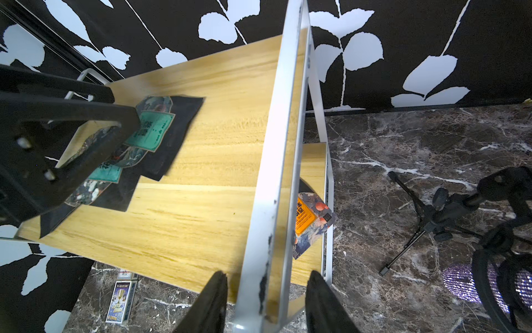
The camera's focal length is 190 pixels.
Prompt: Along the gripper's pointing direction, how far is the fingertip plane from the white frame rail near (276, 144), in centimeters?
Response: Around 2.6 centimeters to go.

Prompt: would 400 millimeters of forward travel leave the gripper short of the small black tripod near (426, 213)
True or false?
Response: False.

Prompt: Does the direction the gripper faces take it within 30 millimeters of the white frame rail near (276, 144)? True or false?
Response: False.

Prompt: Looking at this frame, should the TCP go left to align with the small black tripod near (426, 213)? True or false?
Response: False.

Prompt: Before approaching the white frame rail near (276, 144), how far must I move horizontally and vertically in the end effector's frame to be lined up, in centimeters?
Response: In the end effector's frame, pointing the fingers straight at the white frame rail near (276, 144) calls for a shift of 0.6 centimeters to the right and 5.7 centimeters up.

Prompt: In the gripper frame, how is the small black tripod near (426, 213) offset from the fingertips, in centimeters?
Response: Move the gripper 25.9 centimeters to the right, 10.2 centimeters down and 17.9 centimeters forward.

